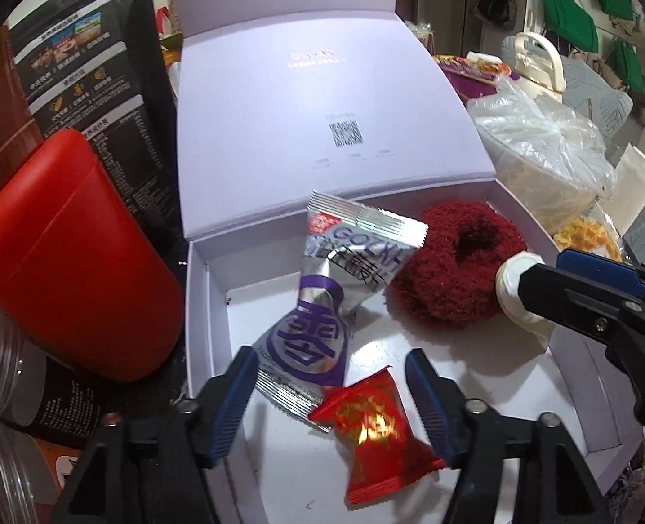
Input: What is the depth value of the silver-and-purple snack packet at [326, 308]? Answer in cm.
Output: 12.1
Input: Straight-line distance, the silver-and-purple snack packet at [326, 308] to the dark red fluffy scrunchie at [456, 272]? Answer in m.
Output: 0.072
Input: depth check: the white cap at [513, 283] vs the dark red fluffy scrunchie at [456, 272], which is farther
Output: dark red fluffy scrunchie
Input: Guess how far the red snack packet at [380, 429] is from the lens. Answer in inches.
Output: 4.1
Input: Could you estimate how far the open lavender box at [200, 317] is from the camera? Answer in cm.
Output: 13.2
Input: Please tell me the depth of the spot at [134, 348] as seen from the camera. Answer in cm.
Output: 13.4
